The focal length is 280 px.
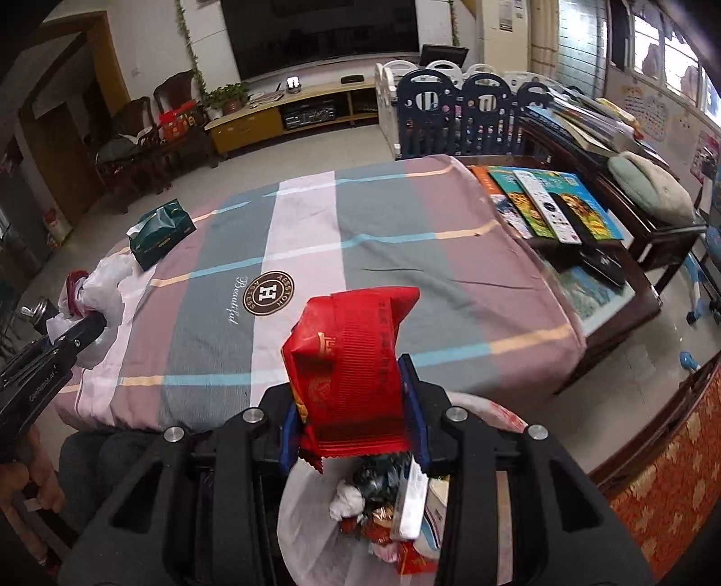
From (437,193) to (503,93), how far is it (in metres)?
1.364

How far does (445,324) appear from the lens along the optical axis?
31.9cm

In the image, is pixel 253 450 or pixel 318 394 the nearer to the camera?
pixel 253 450

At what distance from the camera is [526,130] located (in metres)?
0.592

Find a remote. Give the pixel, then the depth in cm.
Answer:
(548, 208), 37.2 cm

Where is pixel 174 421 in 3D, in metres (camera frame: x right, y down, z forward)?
(-0.238, 0.167, 0.274)

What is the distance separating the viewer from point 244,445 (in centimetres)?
6.3

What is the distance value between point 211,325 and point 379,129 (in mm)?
2196

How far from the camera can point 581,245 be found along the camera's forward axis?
0.331m

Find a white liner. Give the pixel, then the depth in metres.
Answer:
(311,510), 0.225 metres

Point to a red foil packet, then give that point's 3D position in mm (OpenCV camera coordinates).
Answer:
(356, 347), at (0, 20, 99)

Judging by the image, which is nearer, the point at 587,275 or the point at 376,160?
the point at 587,275

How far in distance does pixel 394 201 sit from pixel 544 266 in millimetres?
285

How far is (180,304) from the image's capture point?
399 mm

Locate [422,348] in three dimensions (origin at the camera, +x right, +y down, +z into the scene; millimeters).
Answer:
(74, 64, 305)

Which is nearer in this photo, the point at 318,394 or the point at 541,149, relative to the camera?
the point at 318,394

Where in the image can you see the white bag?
(106, 280)

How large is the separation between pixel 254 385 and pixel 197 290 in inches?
8.66

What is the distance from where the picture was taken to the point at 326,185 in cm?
55.8

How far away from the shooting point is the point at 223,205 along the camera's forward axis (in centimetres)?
57.9

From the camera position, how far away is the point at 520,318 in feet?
1.002
